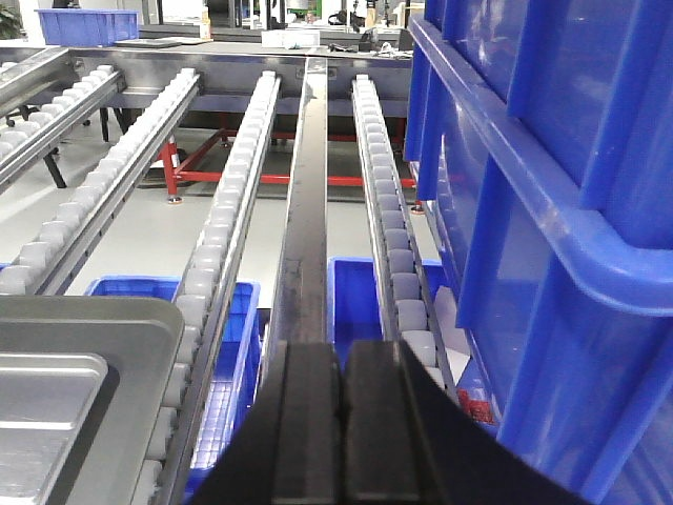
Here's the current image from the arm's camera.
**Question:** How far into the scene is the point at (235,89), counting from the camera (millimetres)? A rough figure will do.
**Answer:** Roughly 972 mm

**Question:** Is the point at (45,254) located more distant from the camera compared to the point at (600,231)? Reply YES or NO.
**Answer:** YES

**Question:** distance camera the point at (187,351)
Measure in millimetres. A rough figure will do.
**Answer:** Roughly 376 mm

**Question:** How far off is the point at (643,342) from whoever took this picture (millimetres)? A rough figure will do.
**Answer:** Roughly 187 mm

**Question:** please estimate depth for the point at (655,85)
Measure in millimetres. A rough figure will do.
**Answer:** Roughly 157 mm

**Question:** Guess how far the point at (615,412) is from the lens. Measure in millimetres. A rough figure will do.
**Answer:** Roughly 205 mm

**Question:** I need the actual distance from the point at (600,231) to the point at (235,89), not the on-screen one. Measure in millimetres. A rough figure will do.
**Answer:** Roughly 884 mm

